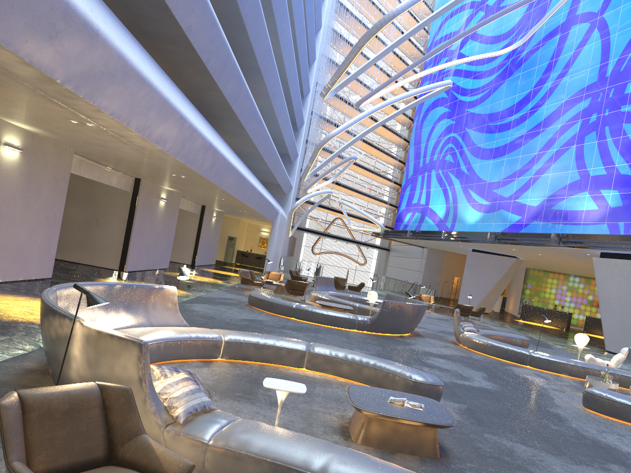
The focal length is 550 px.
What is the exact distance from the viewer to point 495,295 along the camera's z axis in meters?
36.5

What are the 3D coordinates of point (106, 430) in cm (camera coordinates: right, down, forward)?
(-137, 115, 359)

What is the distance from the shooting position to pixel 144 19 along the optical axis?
43.4 feet

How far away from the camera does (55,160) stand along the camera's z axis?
13.5 metres

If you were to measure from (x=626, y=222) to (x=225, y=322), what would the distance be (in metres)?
18.7

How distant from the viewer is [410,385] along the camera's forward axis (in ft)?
25.8

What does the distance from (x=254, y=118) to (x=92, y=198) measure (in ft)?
21.6

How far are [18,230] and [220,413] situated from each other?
10069 millimetres

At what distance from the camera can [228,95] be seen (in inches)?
645

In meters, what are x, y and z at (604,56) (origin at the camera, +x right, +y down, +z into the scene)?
(13.67, -9.37, 25.81)

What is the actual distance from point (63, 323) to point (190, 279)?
678 inches

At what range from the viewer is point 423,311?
16045 mm

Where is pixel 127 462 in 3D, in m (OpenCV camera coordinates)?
(-1.20, 1.32, 3.48)

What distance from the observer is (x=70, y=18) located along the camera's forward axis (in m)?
6.41

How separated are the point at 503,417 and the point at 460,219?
94.7 ft

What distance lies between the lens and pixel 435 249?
49892mm

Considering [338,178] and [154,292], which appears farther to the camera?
[338,178]

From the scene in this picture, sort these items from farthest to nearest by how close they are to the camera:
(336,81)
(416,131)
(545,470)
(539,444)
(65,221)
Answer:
(416,131), (336,81), (65,221), (539,444), (545,470)

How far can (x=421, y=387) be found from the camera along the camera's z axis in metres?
7.82

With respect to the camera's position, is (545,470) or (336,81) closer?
(545,470)

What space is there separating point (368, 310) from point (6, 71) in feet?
45.0

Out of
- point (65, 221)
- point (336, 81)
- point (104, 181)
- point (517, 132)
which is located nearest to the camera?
point (104, 181)

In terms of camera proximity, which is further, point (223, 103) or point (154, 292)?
point (223, 103)
